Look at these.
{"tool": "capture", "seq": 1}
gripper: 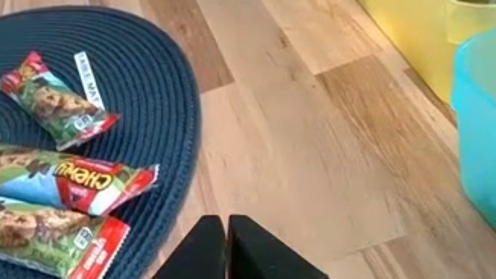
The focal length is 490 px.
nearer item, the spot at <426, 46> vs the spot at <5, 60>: The spot at <426, 46>
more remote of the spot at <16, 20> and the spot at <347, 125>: The spot at <16, 20>
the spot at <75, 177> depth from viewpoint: 25.5 cm
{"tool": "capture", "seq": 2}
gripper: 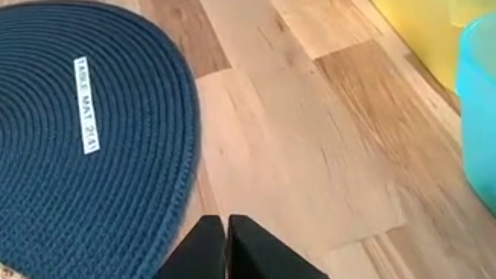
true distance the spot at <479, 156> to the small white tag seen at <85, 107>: 21.3 cm
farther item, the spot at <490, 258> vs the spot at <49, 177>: The spot at <49, 177>
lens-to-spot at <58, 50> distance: 35.8 cm
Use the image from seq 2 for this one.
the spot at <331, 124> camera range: 27.0 cm
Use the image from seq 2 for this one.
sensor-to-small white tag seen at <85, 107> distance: 30.9 cm
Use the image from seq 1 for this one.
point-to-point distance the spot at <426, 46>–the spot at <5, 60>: 30.7 cm
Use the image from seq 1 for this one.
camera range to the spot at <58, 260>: 22.9 cm
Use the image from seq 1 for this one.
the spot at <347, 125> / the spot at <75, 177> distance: 14.5 cm
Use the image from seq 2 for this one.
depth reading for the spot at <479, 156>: 21.4 cm
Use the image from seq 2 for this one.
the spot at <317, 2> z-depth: 34.4 cm
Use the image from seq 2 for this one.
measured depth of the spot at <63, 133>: 29.6 cm
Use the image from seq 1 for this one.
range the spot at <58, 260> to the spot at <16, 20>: 28.8 cm
